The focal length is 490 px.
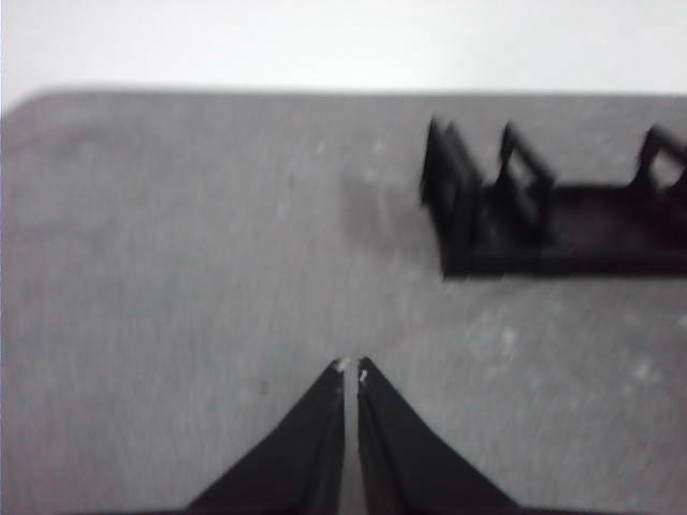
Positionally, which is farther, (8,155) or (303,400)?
(8,155)

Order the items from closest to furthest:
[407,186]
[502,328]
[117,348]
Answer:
[117,348] → [502,328] → [407,186]

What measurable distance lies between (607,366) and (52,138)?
0.55 meters

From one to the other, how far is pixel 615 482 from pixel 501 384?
0.224 feet

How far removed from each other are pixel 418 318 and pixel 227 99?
461 millimetres

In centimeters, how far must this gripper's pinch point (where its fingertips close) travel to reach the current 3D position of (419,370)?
16.2

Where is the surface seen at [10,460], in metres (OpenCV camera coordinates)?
(-0.157, 0.094, 0.224)

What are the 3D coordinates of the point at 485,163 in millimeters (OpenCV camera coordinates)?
(140, -99, 510)

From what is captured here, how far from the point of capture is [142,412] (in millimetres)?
248

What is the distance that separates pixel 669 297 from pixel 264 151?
38.1 centimetres

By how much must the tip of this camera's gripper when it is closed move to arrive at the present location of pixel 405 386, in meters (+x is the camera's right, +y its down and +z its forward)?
(0.028, 0.041, 0.144)

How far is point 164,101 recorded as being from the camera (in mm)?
625

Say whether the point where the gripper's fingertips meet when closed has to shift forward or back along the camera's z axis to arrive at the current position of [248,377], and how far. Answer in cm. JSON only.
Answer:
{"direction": "forward", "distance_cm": 14.5}

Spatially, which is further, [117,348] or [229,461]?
[117,348]

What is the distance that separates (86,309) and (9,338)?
43mm

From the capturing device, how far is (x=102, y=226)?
384mm

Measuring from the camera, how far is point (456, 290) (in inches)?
13.25

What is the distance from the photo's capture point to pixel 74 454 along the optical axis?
8.98 inches

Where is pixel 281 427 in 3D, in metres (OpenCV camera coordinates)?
(-0.013, 0.031, 0.089)

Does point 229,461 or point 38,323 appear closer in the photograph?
point 229,461

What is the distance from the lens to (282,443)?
0.273 feet

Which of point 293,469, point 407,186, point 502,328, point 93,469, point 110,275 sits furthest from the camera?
point 407,186

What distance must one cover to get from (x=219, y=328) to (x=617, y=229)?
12.69 inches

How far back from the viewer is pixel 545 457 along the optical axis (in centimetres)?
23.5

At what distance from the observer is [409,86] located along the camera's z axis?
0.70m

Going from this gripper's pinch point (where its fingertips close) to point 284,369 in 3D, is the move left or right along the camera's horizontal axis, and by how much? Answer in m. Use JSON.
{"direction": "left", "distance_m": 0.038}

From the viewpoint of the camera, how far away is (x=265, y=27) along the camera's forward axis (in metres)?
0.64
